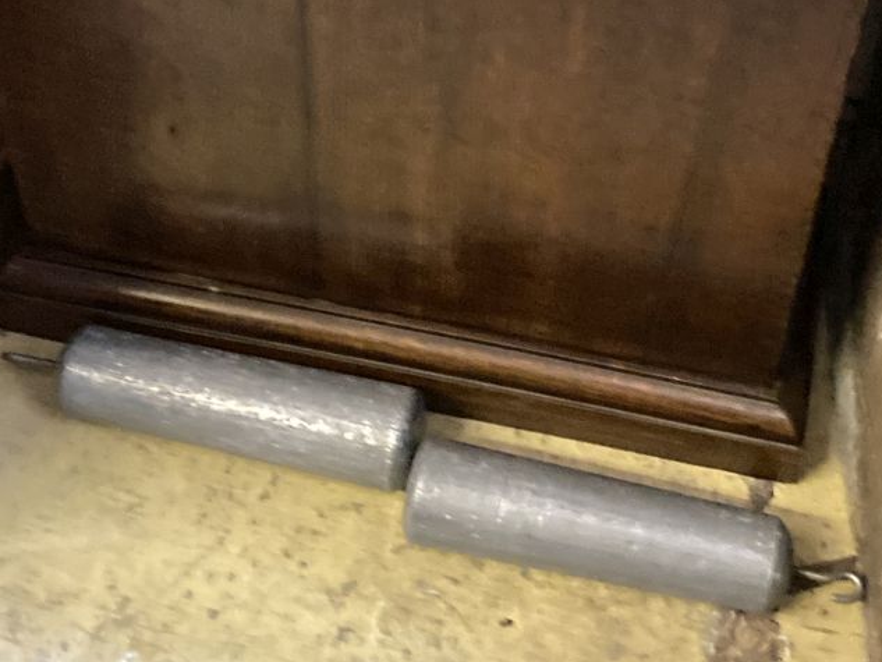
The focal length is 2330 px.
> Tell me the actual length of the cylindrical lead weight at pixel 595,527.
0.180 m
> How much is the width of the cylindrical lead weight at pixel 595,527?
0.046 m
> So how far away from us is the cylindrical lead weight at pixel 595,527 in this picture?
1.078 m
